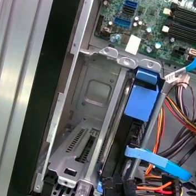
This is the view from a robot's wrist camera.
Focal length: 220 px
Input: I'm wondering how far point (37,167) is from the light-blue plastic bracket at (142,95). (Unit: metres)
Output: 0.111 m.
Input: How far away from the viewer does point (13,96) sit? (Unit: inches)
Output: 14.6 in.
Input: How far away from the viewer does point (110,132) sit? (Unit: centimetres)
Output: 19.9 cm.
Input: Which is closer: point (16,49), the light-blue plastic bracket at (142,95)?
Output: The light-blue plastic bracket at (142,95).
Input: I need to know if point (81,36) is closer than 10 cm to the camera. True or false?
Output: False.
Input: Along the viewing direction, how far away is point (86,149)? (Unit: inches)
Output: 11.1 in.
